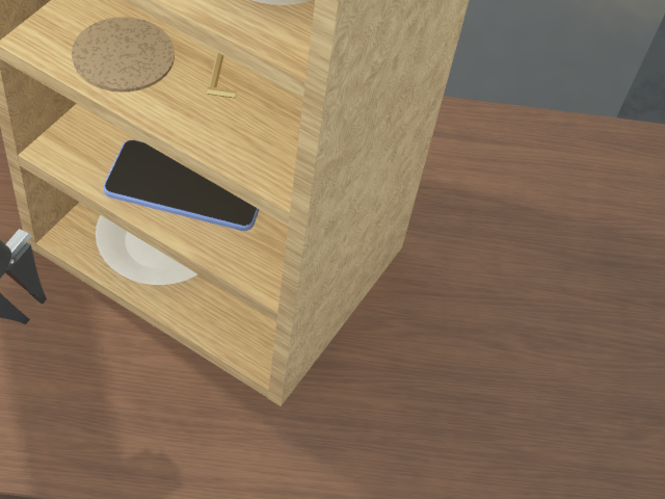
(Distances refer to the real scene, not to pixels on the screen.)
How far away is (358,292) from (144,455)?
296 millimetres

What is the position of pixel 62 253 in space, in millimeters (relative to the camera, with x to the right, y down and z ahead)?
(-307, 4, 1218)

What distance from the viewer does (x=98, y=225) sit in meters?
1.22

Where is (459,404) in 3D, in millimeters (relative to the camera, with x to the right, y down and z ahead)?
(139, 170, 1178)

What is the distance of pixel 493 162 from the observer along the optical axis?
4.558 ft

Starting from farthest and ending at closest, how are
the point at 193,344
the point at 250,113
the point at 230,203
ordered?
1. the point at 193,344
2. the point at 230,203
3. the point at 250,113

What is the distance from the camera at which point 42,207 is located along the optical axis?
46.95 inches

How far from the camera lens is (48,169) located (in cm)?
108.9

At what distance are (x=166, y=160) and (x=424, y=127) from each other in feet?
0.87

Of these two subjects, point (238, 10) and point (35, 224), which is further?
point (35, 224)

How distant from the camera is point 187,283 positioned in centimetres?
121.2

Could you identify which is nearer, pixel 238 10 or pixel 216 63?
pixel 238 10

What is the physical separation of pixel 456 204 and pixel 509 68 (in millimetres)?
922

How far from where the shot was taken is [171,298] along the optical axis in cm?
119.8

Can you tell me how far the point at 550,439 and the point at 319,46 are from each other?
0.60 m

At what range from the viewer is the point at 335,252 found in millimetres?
1020

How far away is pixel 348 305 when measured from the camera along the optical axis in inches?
47.00
